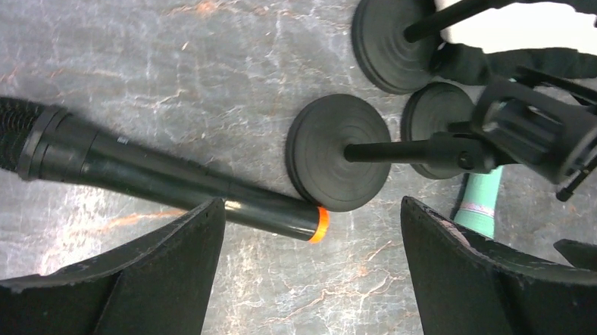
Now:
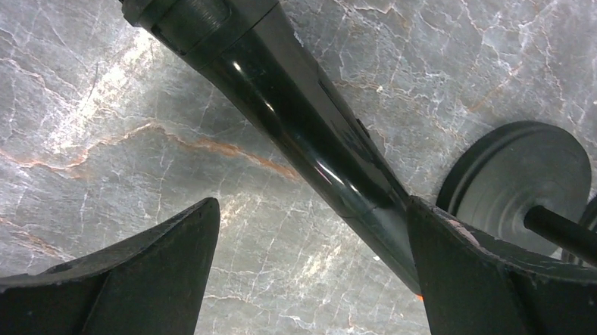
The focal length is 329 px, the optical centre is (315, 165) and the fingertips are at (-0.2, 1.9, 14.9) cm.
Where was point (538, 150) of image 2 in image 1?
[322, 115]
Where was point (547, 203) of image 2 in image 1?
[353, 141]
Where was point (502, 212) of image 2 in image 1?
[327, 161]
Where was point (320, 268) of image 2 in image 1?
[239, 260]
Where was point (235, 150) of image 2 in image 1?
[136, 216]
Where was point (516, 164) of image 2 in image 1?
[313, 130]
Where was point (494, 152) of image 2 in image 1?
[297, 131]
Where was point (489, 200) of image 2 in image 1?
[313, 158]
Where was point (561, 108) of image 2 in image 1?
[331, 82]
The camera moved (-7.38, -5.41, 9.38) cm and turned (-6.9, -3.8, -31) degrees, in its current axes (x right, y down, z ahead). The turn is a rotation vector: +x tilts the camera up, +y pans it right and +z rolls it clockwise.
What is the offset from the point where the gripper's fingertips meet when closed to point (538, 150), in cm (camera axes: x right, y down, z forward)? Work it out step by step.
Match in image 1: (322, 115)
Lens distortion: small
Corrected for the turn = (322, 115) rotated by (6.9, 3.8, 31) degrees = (380, 92)
Shift in x = 380 - 538 = -158 px
Pixels from centre = 380 - 315 = 65 px
Depth = (focal length * move right - pixels from centre * move ahead) / shift = (329 * (-7.38) - 65 * 9.38) / (-158) = (-2428.02 - 609.7) / (-158) = -3037.72 / (-158) = 19.2 cm
Right of the camera ≈ 13.2 cm
Down from the camera ≈ -0.9 cm
From the fingertips = (right, down, depth) - fingertips = (13.2, -0.9, 19.2) - (-0.2, 1.9, 14.9) = (13.4, -2.8, 4.3) cm
Would the fingertips close on that exact spot? no
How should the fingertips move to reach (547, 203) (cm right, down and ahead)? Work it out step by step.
Match in image 1: (353, 141)
Lens distortion: small
Corrected for the turn = (353, 141) rotated by (6.9, 3.8, 31) degrees = (393, 132)
Shift in x = 393 - 547 = -154 px
Pixels from centre = 393 - 315 = 78 px
Depth = (focal length * move right - pixels from centre * move ahead) / shift = (329 * (-7.38) - 78 * 9.38) / (-154) = (-2428.02 - 731.64) / (-154) = -3159.66 / (-154) = 20.5 cm
Right of the camera = (x - centre x) * depth / focal length = (547 - 315) * 20.5 / 329 = 14.5 cm
Down from the camera = (y - centre y) * depth / focal length = (203 - 165) * 20.5 / 329 = 2.4 cm
From the fingertips = (right, down, depth) - fingertips = (14.5, 2.4, 20.5) - (-0.2, 1.9, 14.9) = (14.7, 0.5, 5.6) cm
Would the fingertips close on that exact spot? no
